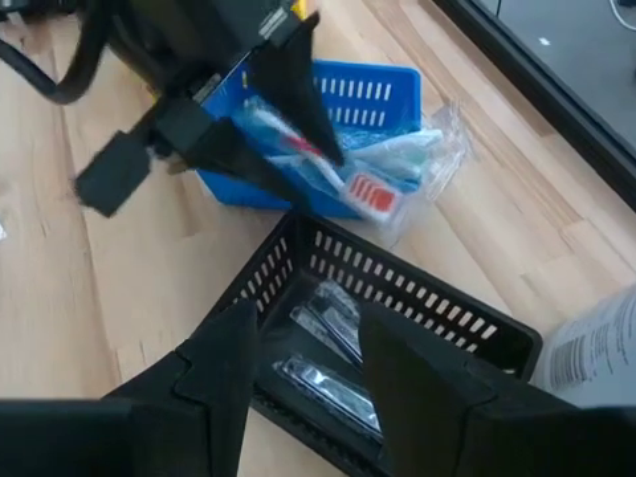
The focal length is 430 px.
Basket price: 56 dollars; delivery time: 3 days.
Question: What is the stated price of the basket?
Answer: The stated price of the basket is 56 dollars.

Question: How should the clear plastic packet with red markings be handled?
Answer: It should be gripped gently but securely, as the loose plastic may slip or crumple.

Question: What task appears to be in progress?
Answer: Sorting packaged items between baskets

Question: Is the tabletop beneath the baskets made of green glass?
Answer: No, the tabletop has a light wood-grain surface.

Question: Quick one: depth of the spot @ (371, 195)? (Unit: cm) Roughly is fine. Return JSON.
Answer: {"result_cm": 28}

